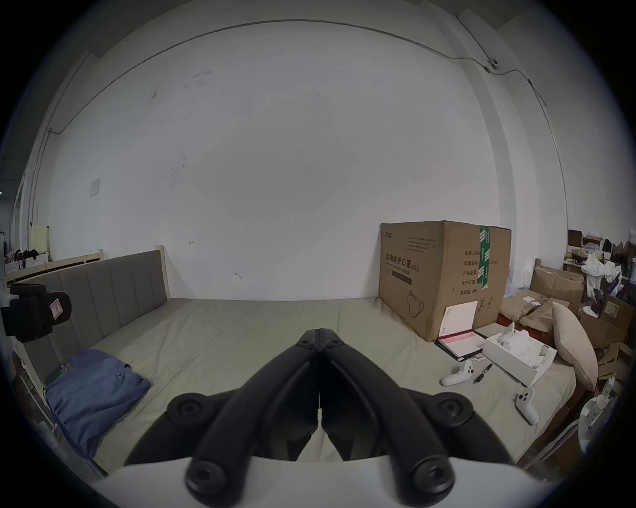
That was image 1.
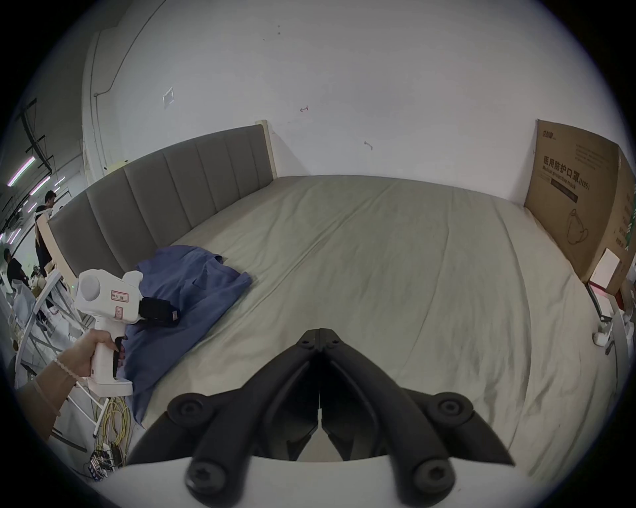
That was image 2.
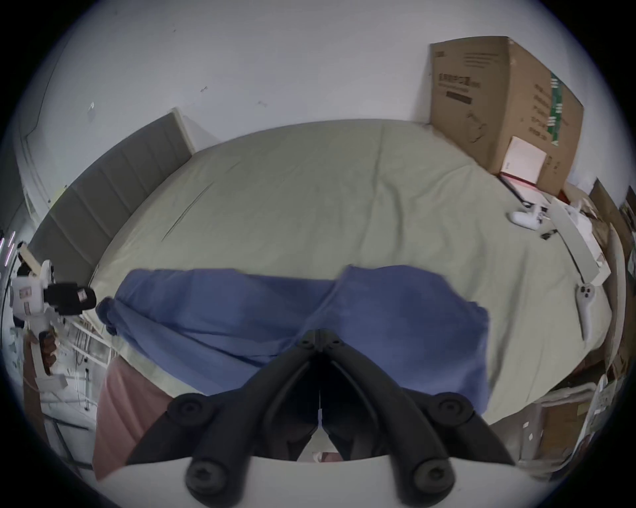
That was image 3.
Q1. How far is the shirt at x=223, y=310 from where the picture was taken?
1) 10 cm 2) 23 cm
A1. 2

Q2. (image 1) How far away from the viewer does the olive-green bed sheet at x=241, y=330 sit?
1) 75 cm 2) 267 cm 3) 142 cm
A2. 1

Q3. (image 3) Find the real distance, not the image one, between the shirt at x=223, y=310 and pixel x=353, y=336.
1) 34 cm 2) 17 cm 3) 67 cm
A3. 2

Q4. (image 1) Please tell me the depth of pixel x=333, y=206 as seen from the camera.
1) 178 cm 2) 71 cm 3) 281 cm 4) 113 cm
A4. 4

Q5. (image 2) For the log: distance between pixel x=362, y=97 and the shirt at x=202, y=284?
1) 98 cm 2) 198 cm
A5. 1

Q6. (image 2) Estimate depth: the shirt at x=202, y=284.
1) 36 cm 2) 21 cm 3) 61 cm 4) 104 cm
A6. 1

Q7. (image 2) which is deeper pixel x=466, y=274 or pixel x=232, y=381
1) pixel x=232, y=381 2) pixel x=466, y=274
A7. 2

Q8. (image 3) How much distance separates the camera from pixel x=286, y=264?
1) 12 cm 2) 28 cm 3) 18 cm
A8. 2

